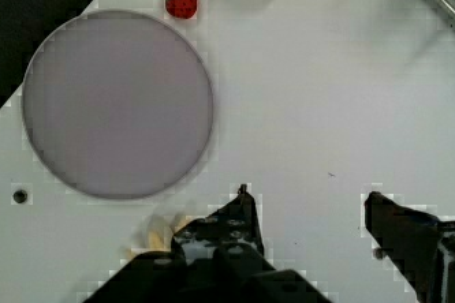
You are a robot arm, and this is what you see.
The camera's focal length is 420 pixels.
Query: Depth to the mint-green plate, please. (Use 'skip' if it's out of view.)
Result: skip
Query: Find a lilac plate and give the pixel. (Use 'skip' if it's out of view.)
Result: 118,103
